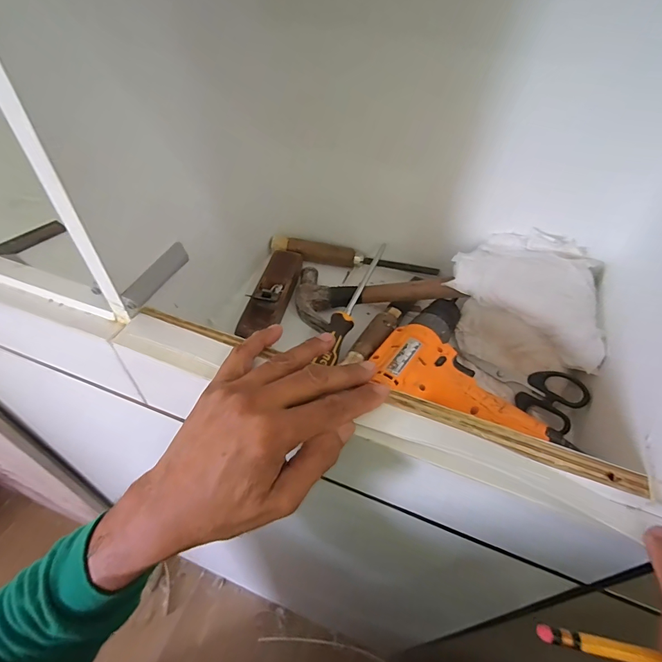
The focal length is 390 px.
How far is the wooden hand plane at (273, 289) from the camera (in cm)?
47.3
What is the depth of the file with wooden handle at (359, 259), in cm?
52.8
